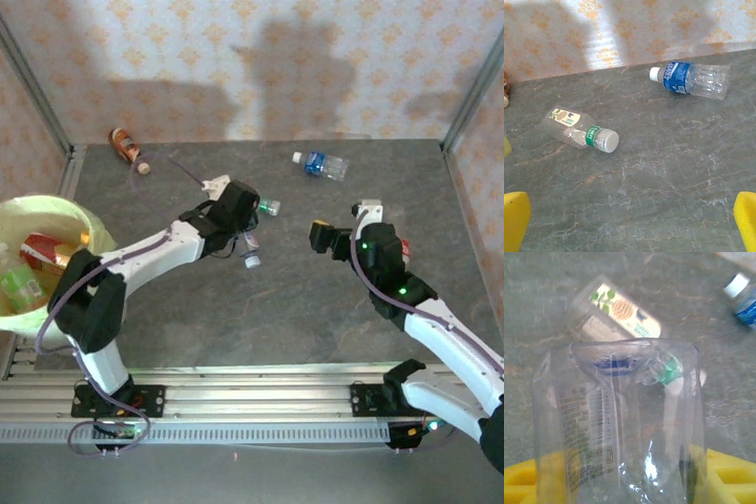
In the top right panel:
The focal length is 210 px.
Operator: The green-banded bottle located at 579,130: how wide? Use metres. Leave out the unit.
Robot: 0.065
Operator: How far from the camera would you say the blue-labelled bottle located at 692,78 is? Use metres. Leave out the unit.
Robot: 0.386
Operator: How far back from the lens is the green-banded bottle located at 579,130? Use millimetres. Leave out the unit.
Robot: 374
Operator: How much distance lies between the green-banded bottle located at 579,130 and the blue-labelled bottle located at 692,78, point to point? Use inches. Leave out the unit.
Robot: 9.1
